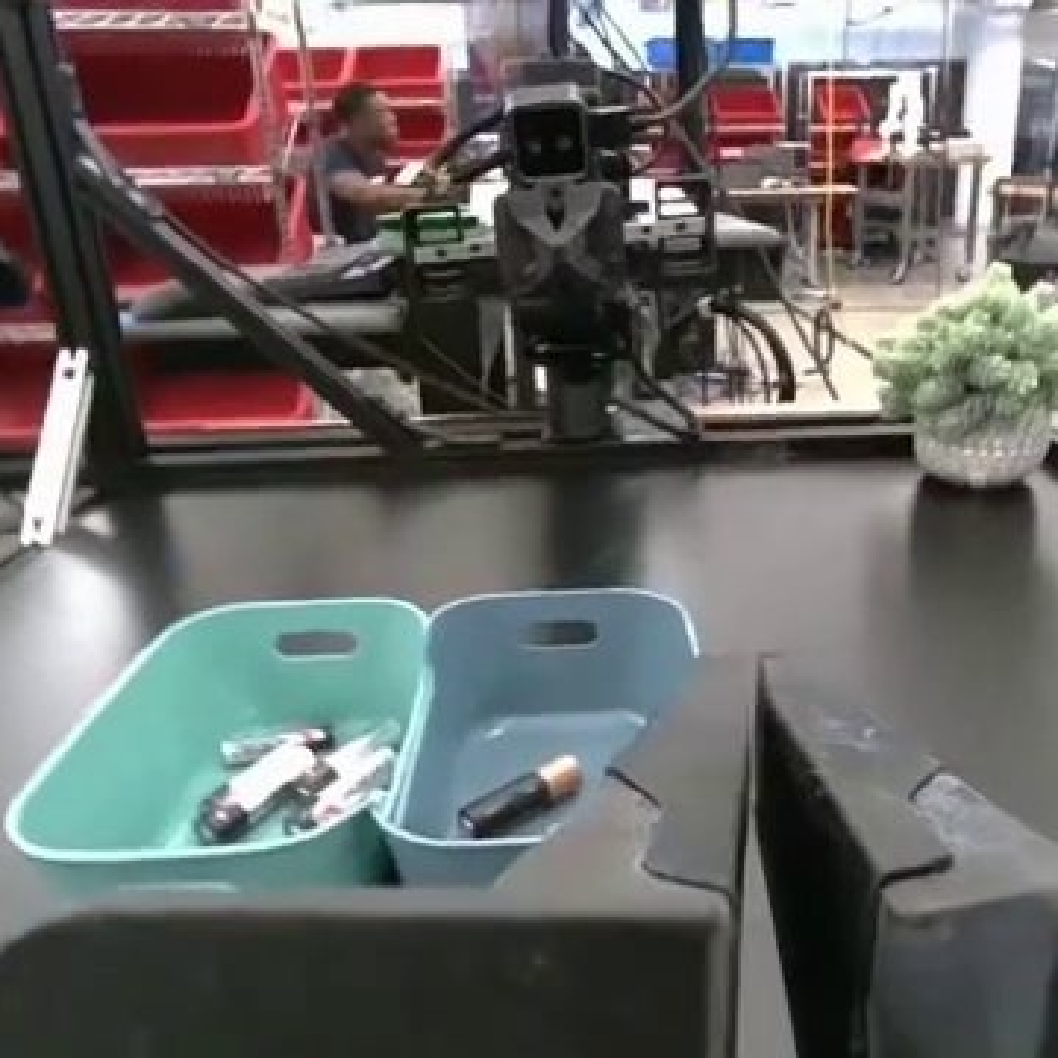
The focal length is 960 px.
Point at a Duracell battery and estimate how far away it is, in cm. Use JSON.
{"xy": [539, 789], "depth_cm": 36.5}
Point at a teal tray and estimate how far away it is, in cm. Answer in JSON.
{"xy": [260, 665], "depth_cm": 45.2}
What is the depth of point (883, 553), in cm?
59.6
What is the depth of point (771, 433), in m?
0.799
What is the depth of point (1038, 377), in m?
0.636
